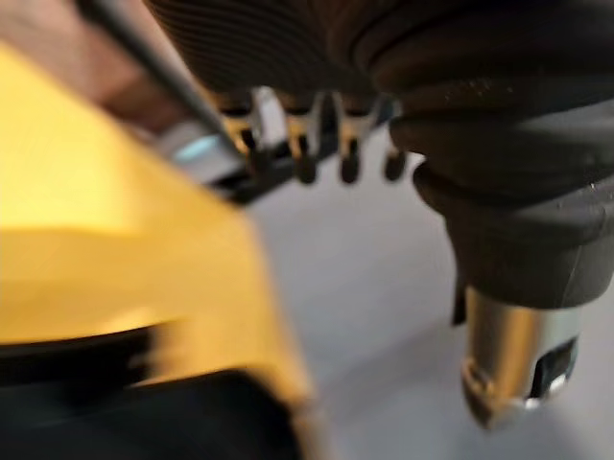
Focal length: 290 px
Question: Can you tell if the spot at pixel (104, 441) is closer to the camera than the spot at pixel (239, 128)?
Answer: yes

Question: Can you tell if the spot at pixel (203, 379) is closer to the camera than the spot at pixel (327, 32)?
Answer: no

Question: Can you tell if the spot at pixel (234, 26) is closer to the camera than the spot at pixel (36, 174)?
Answer: yes

Question: From the camera, how far is the spot at pixel (207, 28)?
Answer: The spot at pixel (207, 28) sits about 6.7 cm away.

Question: How far would I have to move to get from the spot at pixel (239, 128) to the spot at pixel (36, 174) in a straight line?
Answer: Straight line: 9.2 cm.

Question: I'm wondering how far the spot at pixel (203, 379) is from the spot at pixel (104, 441).
Answer: Around 3.7 cm.

